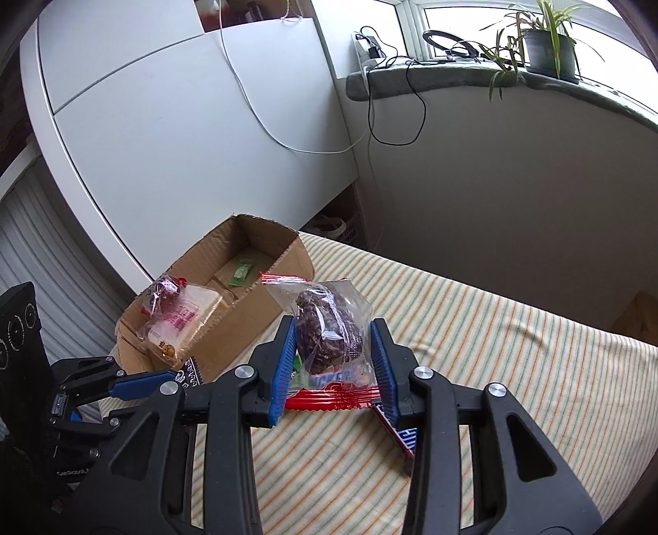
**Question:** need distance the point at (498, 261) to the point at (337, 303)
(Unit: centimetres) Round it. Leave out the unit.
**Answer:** 66

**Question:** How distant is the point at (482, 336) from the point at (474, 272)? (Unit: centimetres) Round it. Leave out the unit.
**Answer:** 56

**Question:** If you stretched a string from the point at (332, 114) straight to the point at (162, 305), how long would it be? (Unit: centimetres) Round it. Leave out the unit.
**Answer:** 60

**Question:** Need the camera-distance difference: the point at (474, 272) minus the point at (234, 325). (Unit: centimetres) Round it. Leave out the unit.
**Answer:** 45

